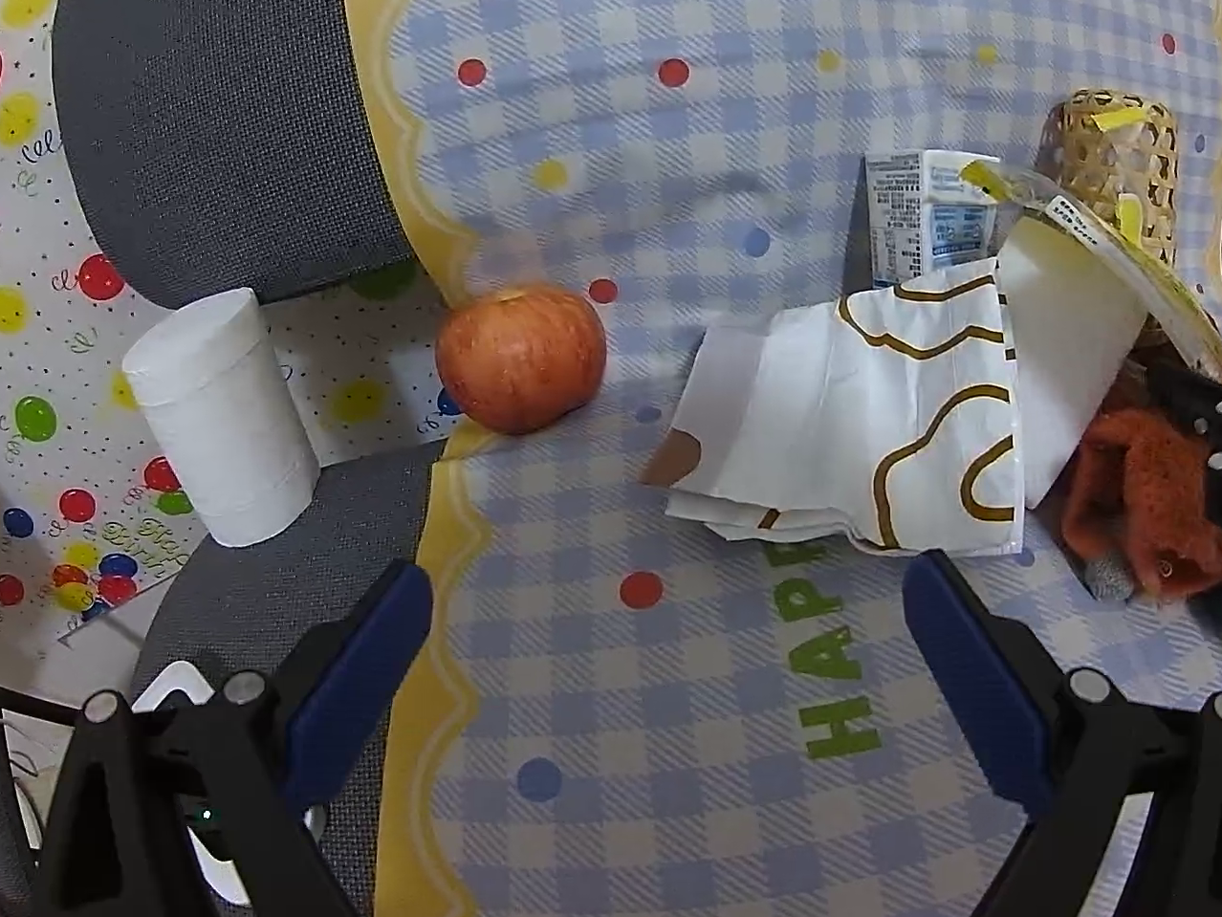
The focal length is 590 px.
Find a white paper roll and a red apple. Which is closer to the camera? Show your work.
White paper roll: at (203, 376), depth ≈ 18.8 cm
Red apple: at (522, 355), depth ≈ 25.2 cm
Depths: 18.8 < 25.2
Closer to the camera: white paper roll
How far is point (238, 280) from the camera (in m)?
0.227
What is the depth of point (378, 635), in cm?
8.4
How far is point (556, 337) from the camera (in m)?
0.258
